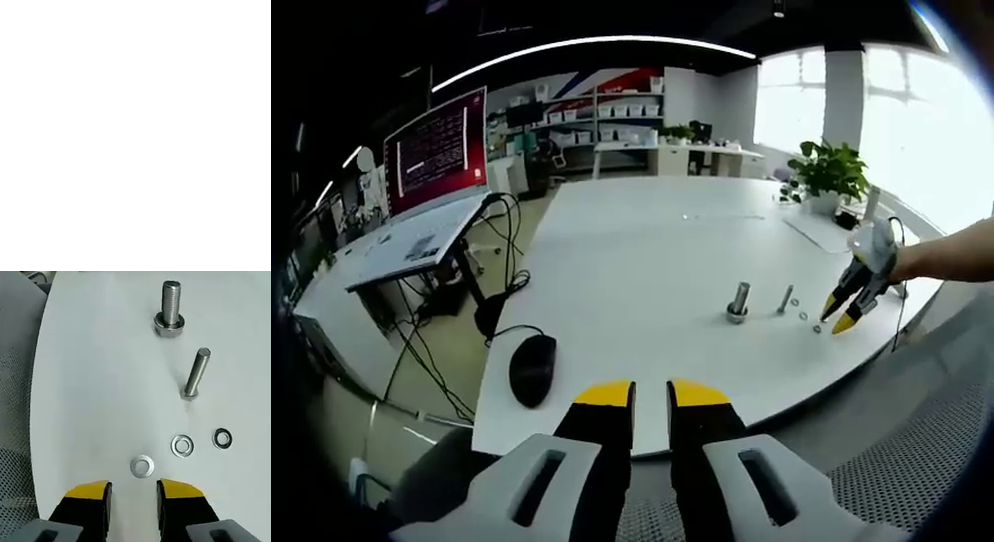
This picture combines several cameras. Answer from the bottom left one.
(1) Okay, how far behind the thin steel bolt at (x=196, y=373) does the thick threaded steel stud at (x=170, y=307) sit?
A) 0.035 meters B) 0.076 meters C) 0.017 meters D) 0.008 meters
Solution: A) 0.035 meters
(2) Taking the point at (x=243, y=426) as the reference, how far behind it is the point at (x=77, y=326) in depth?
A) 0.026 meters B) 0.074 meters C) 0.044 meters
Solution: B) 0.074 meters
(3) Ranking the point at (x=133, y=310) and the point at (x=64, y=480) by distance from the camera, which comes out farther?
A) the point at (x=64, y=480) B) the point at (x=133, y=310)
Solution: B) the point at (x=133, y=310)
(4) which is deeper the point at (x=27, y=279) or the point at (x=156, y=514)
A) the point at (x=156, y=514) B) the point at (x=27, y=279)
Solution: B) the point at (x=27, y=279)
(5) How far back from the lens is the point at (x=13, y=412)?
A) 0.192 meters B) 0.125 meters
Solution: A) 0.192 meters
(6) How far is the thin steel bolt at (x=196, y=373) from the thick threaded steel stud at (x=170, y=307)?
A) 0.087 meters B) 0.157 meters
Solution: A) 0.087 meters
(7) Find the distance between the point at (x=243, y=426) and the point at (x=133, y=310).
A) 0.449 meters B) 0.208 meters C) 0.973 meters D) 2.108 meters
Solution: B) 0.208 meters
